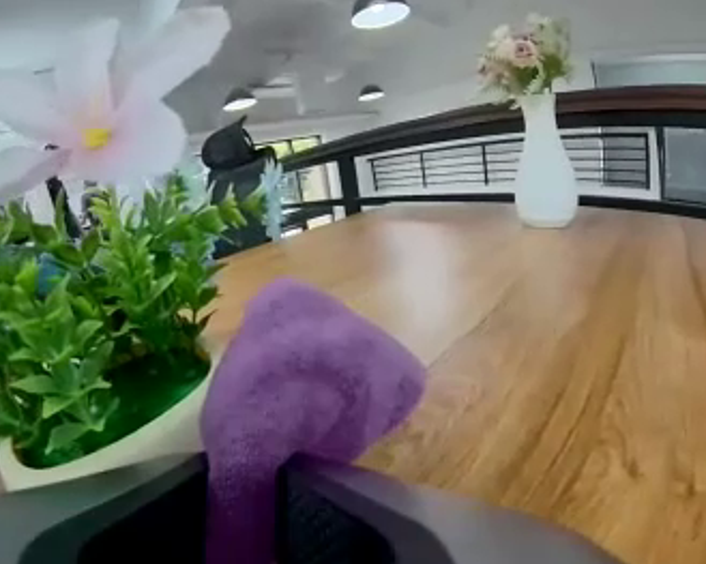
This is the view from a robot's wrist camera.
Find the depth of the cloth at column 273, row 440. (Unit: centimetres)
9.1 cm, roughly.
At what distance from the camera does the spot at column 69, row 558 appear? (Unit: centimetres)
Depth: 3.0 cm.
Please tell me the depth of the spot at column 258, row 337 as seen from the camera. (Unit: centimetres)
Close to 10.4 cm.
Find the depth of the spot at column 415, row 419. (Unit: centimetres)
The spot at column 415, row 419 sits about 18.8 cm away.
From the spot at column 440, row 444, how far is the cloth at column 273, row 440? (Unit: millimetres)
Just about 112 mm.
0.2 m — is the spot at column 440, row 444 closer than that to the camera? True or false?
true
